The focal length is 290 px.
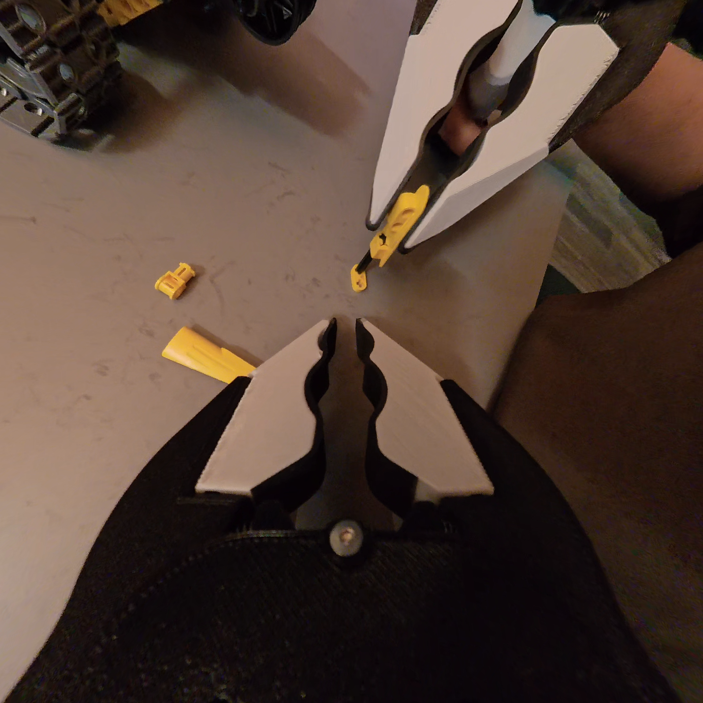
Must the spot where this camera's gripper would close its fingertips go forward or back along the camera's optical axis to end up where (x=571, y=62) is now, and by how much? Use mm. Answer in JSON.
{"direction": "back", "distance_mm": 44}

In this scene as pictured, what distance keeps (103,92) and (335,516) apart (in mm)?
205

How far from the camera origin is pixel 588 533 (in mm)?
130

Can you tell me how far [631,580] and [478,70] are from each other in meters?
0.233

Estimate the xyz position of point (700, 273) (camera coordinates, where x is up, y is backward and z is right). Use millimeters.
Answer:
(44, -164, 195)

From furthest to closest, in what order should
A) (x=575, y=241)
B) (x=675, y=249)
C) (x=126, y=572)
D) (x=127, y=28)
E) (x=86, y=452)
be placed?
1. (x=575, y=241)
2. (x=675, y=249)
3. (x=127, y=28)
4. (x=86, y=452)
5. (x=126, y=572)

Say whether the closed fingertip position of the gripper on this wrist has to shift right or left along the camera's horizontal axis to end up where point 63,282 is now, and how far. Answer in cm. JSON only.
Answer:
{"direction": "left", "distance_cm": 11.2}

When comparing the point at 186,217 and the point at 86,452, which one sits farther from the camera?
the point at 186,217

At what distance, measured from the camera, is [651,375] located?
148mm

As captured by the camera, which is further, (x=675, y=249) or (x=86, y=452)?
(x=675, y=249)

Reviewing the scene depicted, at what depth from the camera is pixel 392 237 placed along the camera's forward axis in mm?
130

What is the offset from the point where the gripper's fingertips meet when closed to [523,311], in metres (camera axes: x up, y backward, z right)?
(0.016, -0.068, 0.128)

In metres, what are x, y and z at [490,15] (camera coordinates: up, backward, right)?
(0.120, -0.105, 0.050)

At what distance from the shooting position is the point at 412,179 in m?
0.205

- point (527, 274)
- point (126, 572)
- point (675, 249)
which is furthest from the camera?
point (675, 249)

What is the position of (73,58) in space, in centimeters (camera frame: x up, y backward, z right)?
(10.3, -10.4, -9.8)

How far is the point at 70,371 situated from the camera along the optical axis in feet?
0.358

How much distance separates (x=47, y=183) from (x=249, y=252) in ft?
0.261

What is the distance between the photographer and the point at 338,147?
185 mm

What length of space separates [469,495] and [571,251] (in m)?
2.116

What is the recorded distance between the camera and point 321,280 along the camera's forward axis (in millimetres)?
160

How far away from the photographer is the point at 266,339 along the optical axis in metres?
0.141

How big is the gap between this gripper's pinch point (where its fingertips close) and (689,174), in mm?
316

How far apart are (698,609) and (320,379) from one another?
155mm

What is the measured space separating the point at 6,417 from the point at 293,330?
0.105 m

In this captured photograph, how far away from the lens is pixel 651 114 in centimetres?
21.9

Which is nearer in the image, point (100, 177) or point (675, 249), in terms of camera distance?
point (100, 177)
